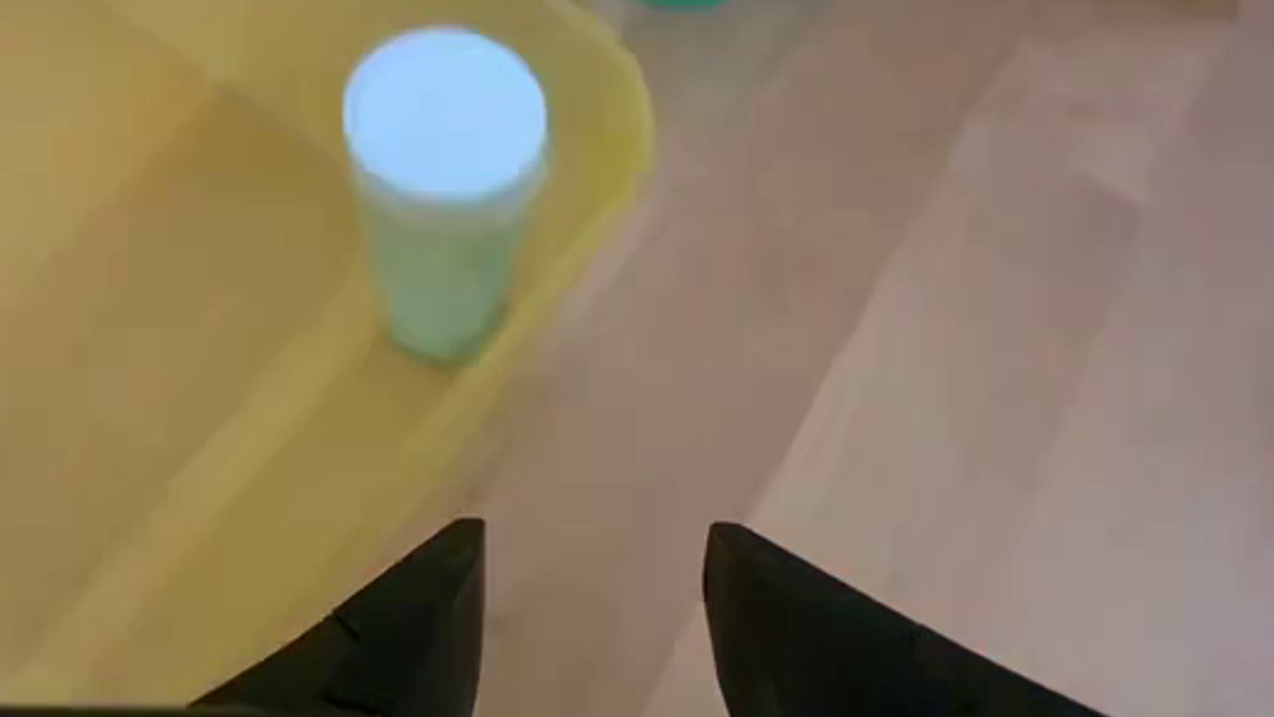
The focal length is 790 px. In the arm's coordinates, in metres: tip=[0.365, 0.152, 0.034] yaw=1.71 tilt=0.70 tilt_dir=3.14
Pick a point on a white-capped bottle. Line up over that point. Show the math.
White-capped bottle: pixel (441, 189)
Going straight down, the gripper lands at: (557, 596)
Error right in the image ≈ -0.024 m
Error up in the image ≈ 0.041 m
Image right, in the arm's axes = (cos(yaw), sin(yaw)) = (cos(1.71), sin(1.71)) = (-0.139, 0.990)
Image up, in the arm's axes = (-sin(yaw), cos(yaw)) = (-0.990, -0.139)
Move = error right * image right + error up * image up = -0.024 * (-0.139, 0.990) + 0.041 * (-0.990, -0.139) = (-0.037, -0.029) m
New position = tip + move = (0.365, 0.152) + (-0.037, -0.029) = (0.328, 0.123) m
Distance to move = sqrt((-0.037)^2 + (-0.029)^2) = 0.047 m
Lined up before the move (within 0.02 m)? 0.047 >= 0.02, so no
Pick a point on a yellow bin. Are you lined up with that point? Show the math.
Yellow bin: pixel (30, 343)
Going straight down, the gripper lands at: (557, 596)
Error right in the image ≈ -0.099 m
Error up in the image ≈ 0.044 m
Image right, in the arm's axes = (cos(yaw), sin(yaw)) = (cos(1.71), sin(1.71)) = (-0.139, 0.990)
Image up, in the arm's axes = (-sin(yaw), cos(yaw)) = (-0.990, -0.139)
Move = error right * image right + error up * image up = -0.099 * (-0.139, 0.990) + 0.044 * (-0.990, -0.139) = (-0.030, -0.104) m
New position = tip + move = (0.365, 0.152) + (-0.030, -0.104) = (0.335, 0.048) m
Distance to move = sqrt((-0.030)^2 + (-0.104)^2) = 0.108 m
Lined up (within 0.02 m)? 0.108 >= 0.02, so no
